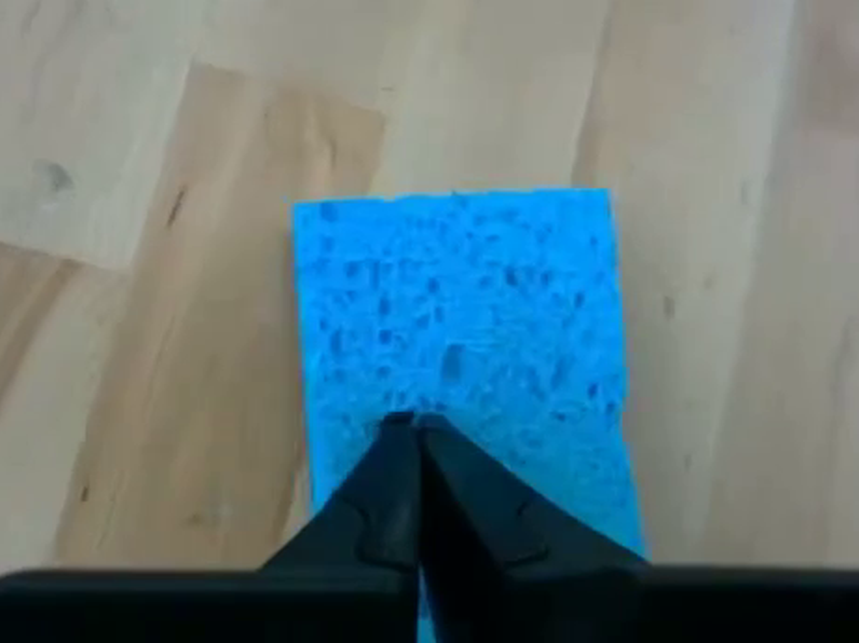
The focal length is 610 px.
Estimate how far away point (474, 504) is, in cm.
7.2
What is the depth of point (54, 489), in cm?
11.5
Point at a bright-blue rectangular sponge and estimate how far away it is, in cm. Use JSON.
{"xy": [459, 284], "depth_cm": 10.7}
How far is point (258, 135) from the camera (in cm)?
12.3
